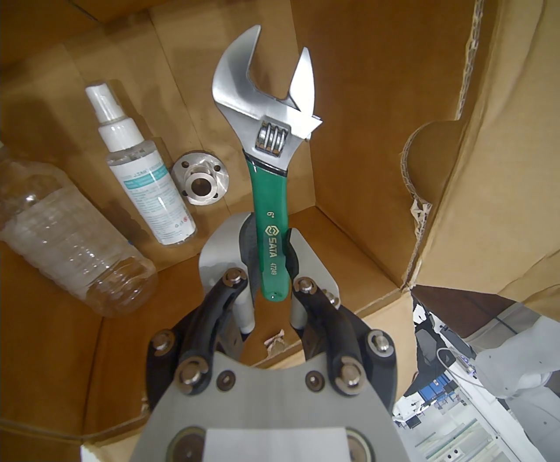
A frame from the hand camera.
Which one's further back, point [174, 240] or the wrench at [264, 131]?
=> Point [174, 240]
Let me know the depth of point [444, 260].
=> 5.9in
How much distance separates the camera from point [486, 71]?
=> 2.9in
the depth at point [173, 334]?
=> 2.9in
